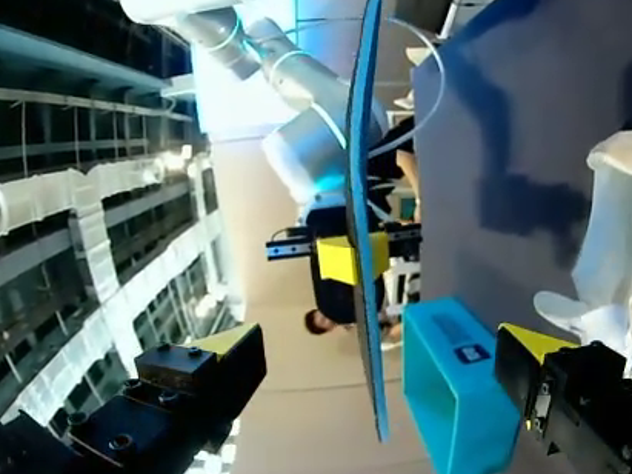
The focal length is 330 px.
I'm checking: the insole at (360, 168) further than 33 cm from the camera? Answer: no
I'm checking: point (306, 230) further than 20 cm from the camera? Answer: yes
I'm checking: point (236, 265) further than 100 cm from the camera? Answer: yes
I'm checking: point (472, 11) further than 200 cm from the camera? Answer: no
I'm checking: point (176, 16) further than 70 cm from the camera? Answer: no
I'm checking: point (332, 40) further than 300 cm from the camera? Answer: no
